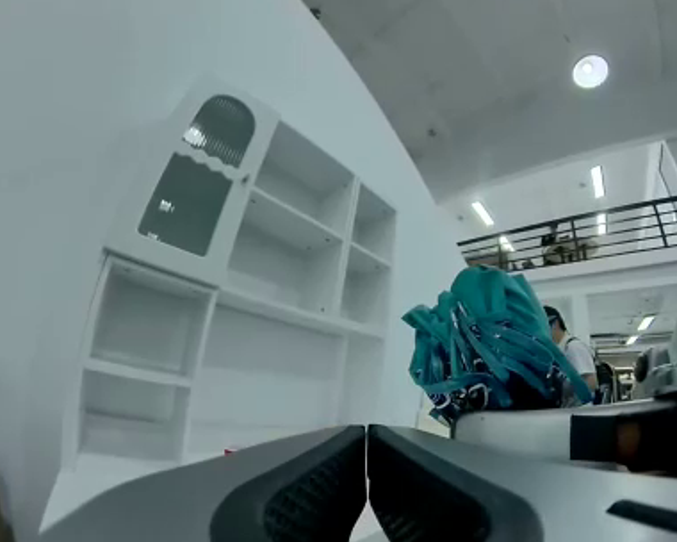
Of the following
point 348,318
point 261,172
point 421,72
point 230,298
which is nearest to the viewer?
point 230,298

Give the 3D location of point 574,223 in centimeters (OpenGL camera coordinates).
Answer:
(390.8, 88.3, -353.7)

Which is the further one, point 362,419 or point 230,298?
point 362,419

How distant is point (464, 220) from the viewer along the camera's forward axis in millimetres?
5723

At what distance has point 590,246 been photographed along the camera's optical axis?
3181 mm

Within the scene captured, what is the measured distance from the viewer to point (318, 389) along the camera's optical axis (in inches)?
44.94

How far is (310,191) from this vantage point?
4.323 ft

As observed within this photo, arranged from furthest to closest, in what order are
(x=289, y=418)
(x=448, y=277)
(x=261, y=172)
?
(x=448, y=277) > (x=261, y=172) > (x=289, y=418)

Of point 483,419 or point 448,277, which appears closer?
point 483,419

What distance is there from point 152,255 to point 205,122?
1.497 ft

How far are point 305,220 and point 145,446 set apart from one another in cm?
92.3

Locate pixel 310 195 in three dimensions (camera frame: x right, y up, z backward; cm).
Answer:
(-13.7, 37.3, -131.3)

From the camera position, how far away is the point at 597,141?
3.616 metres

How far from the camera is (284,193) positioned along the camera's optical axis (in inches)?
48.03

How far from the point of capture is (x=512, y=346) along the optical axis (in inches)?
5.11

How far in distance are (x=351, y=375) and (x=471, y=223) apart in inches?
220.90

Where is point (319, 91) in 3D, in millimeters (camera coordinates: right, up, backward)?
(-129, 1083, -1493)

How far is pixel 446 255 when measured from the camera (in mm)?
2213

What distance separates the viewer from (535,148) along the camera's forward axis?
14.162 feet

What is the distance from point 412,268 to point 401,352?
0.598 m

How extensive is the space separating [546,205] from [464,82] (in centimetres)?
305.5

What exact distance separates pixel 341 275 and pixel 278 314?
27.8 centimetres

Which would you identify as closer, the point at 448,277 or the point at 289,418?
the point at 289,418
